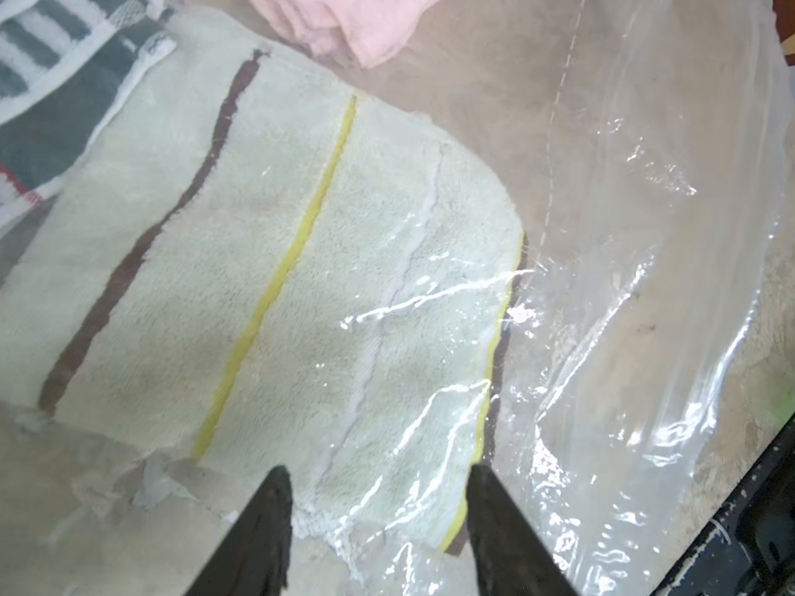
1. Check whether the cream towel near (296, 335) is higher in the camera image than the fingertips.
yes
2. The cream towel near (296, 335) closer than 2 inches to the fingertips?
no
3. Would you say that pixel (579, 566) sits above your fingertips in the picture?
no
